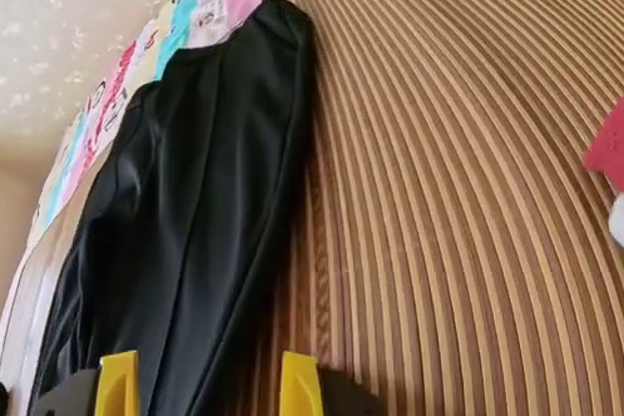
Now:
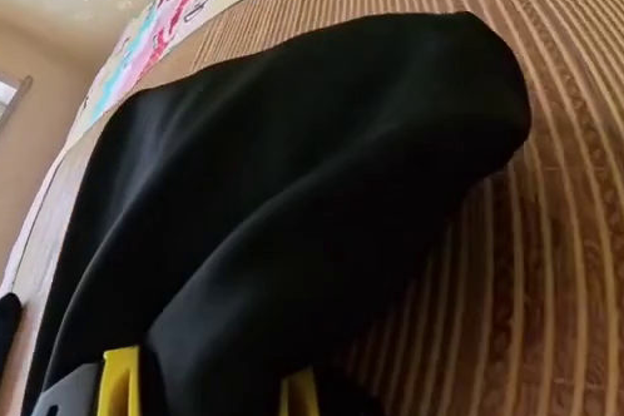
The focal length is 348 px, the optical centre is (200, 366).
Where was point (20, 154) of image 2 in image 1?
out of view
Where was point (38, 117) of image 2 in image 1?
out of view
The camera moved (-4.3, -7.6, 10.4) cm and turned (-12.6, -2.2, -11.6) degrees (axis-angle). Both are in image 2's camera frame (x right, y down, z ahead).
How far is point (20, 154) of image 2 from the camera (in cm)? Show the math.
Same point in image 1: out of view, so can't triangulate
Estimated depth: about 136.9 cm
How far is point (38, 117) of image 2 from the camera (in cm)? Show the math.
Same point in image 1: out of view, so can't triangulate
Estimated depth: about 135.9 cm
